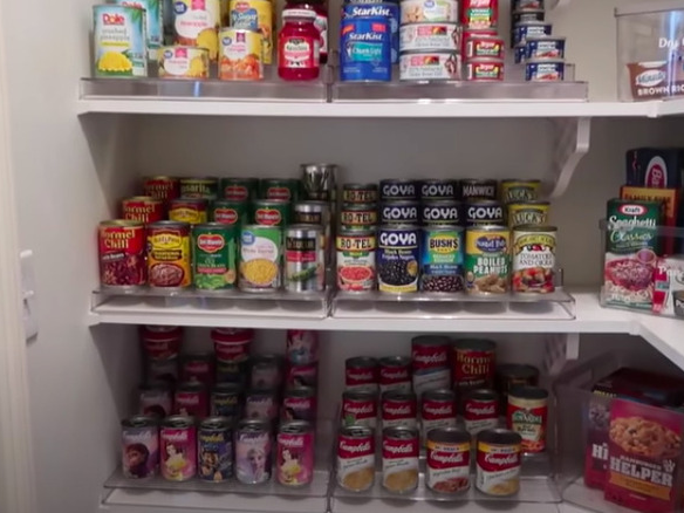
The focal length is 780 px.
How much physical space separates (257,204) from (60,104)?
382 millimetres

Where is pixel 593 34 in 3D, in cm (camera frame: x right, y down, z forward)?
(52, -46, 160)

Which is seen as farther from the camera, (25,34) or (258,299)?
(258,299)

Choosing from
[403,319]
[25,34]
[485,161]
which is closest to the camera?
[25,34]

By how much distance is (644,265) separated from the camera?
1414mm

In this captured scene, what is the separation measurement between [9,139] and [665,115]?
1062 millimetres

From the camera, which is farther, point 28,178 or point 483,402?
point 483,402

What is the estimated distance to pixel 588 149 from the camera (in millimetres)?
1517

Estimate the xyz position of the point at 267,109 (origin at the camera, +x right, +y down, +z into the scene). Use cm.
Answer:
(-13, -25, 134)

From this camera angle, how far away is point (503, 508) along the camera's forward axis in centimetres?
147

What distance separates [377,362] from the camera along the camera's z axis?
167cm

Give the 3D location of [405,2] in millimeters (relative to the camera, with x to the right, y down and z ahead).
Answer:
(113, -448, 1372)

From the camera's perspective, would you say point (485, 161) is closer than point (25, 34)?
No

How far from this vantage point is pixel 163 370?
66.9 inches

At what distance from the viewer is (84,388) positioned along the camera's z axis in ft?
4.71

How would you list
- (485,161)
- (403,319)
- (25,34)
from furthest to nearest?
(485,161) > (403,319) > (25,34)

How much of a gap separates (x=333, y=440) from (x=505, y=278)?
1.83 feet

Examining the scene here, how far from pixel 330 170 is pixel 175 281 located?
15.7 inches

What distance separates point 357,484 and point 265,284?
0.43 m

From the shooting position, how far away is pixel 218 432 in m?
1.49

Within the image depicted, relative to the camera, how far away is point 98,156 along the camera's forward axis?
4.90 ft

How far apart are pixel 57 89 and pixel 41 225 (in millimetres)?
233

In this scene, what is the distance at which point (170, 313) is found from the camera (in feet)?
4.72
